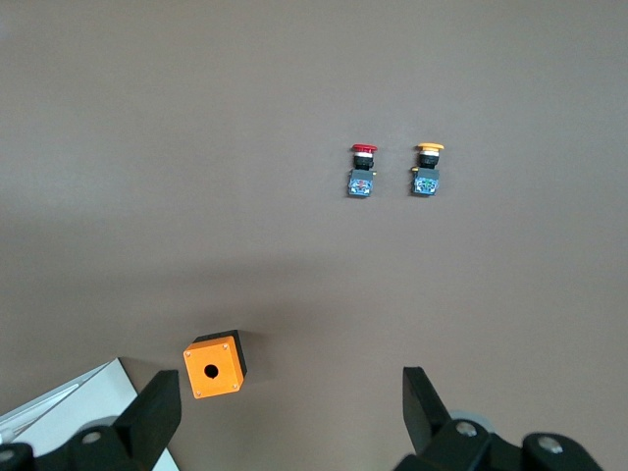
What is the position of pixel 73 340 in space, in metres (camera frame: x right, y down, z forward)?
(-0.413, 0.177, 0.639)

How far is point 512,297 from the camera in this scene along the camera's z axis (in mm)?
614

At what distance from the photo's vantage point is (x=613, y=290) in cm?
60.8

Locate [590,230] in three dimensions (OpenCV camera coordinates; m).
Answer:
(0.437, -0.011, 0.600)

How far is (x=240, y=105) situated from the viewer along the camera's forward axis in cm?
59.5

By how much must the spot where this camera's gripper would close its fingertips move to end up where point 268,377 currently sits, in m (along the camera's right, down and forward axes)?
(-0.070, 0.176, 0.473)

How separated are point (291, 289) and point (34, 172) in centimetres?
46.1

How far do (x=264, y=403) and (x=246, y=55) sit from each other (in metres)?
0.57

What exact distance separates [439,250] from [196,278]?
39.7 centimetres

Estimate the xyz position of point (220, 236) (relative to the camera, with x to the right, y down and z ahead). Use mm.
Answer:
(-156, 0, 616)

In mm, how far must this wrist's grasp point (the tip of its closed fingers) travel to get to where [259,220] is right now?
463

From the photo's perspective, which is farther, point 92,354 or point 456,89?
point 92,354

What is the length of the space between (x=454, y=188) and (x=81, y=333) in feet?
2.17

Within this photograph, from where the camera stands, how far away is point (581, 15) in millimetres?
568

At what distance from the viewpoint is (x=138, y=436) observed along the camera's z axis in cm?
11.6

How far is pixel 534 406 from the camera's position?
63.0 centimetres

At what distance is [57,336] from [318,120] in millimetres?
567

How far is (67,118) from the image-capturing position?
60.4cm

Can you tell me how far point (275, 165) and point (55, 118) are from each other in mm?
362

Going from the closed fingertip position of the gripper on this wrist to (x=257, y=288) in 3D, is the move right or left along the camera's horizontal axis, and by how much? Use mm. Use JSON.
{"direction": "left", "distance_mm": 85}

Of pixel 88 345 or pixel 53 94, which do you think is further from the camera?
pixel 88 345

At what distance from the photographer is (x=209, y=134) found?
60.1cm

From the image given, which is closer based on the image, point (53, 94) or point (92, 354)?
point (53, 94)

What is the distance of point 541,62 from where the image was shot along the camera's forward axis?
0.58 meters

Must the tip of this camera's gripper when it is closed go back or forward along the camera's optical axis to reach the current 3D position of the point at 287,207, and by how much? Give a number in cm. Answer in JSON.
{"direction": "forward", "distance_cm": 44.5}
